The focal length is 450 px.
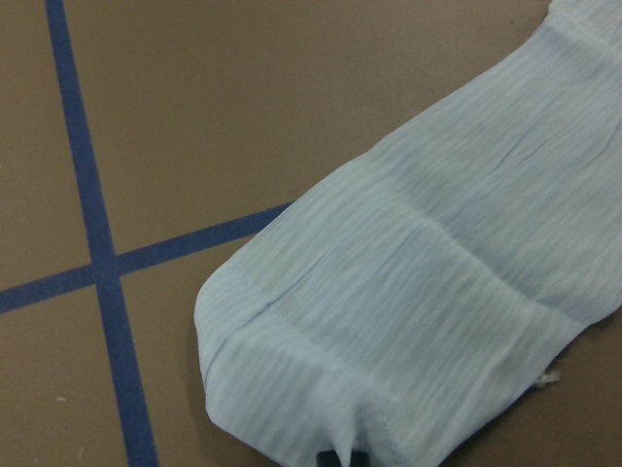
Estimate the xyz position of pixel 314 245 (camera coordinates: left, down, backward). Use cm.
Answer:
(-0.1, 0.4, -19.8)

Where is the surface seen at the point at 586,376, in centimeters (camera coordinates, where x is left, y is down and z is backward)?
(-11.1, 5.6, -18.1)

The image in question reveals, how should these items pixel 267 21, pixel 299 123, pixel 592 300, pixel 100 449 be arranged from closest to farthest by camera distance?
pixel 100 449 → pixel 592 300 → pixel 299 123 → pixel 267 21

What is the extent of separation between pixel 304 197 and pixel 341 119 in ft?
0.173

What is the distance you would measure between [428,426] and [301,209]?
0.103 metres

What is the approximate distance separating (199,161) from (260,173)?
0.030m

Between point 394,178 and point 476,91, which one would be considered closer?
point 394,178

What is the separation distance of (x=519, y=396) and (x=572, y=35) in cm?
21.9

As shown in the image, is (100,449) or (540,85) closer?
(100,449)

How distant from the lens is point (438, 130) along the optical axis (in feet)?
0.762

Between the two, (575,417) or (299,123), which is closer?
(575,417)

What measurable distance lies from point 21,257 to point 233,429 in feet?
0.381

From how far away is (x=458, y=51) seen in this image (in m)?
0.262

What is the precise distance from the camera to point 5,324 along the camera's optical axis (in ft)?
0.585

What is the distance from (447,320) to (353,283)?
0.041 m

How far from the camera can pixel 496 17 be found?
0.908 feet

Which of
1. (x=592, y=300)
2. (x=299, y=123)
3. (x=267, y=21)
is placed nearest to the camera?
(x=592, y=300)

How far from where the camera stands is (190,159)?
0.218 meters

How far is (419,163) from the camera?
0.222m

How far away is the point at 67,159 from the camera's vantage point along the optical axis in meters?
0.214

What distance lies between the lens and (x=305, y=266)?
193 millimetres

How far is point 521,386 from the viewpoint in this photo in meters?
0.175

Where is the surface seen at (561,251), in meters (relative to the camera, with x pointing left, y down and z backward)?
(-0.112, 0.007, -0.203)
